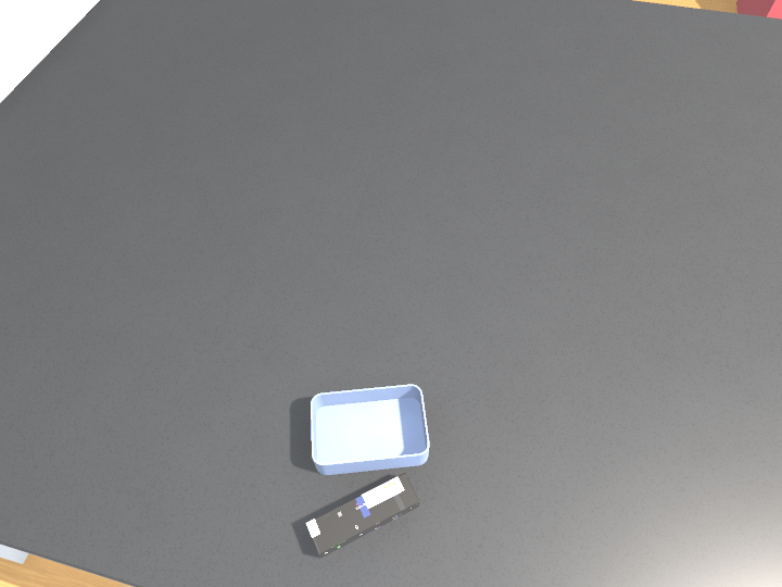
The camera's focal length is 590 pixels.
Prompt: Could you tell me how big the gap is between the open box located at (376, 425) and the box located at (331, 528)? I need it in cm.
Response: 1.2 cm

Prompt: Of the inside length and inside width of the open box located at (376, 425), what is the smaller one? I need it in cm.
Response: 7.2 cm

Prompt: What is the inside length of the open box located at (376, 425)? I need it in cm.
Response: 11.3 cm

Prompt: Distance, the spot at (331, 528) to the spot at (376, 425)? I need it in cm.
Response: 11.7 cm

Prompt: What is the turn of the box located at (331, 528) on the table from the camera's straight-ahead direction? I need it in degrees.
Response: 65 deg

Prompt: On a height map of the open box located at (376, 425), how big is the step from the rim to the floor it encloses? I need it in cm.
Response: 3.0 cm

